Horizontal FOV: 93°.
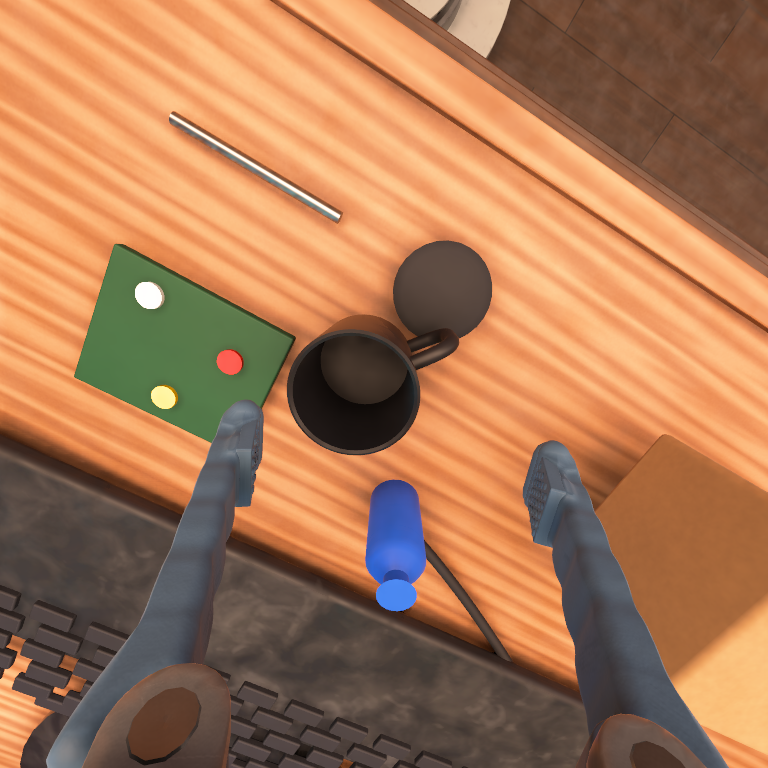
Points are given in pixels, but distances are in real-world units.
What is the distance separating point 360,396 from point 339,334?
112 mm

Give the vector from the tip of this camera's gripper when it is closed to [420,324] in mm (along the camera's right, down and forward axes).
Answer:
(24, -80, 123)

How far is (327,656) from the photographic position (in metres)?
0.40

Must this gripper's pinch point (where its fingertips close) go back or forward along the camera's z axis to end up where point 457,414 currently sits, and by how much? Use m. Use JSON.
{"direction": "forward", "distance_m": 0.170}

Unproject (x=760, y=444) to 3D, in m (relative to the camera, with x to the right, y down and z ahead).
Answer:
(0.361, 0.058, 0.348)

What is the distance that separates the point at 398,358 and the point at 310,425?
10.4 centimetres

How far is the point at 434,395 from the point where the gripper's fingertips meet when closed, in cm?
17.1

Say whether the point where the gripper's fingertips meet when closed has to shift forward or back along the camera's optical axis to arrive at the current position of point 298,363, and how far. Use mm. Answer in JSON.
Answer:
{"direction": "forward", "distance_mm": 63}

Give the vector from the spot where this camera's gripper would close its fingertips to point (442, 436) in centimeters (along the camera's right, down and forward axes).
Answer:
(5.1, 1.9, 17.7)

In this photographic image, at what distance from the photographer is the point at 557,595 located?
16.06 inches

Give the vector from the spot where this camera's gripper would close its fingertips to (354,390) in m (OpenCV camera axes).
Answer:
(-0.033, -0.025, 0.158)

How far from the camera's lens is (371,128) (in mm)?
275

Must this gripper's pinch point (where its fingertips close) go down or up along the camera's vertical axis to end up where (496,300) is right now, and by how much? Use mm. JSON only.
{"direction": "up", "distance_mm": 103}

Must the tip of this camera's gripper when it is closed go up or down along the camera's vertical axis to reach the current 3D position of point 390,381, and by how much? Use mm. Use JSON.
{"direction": "up", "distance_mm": 34}

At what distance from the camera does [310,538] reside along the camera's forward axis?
15.35 inches

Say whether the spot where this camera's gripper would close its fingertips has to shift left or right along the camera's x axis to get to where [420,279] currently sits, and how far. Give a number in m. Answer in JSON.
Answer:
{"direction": "right", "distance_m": 0.023}

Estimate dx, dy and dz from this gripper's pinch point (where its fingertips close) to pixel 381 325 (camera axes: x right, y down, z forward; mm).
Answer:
(-8, -75, 97)

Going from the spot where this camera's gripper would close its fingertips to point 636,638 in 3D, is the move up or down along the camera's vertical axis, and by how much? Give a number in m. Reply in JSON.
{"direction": "down", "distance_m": 0.026}

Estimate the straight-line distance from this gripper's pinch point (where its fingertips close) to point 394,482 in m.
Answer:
0.20

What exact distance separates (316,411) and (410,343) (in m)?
0.09
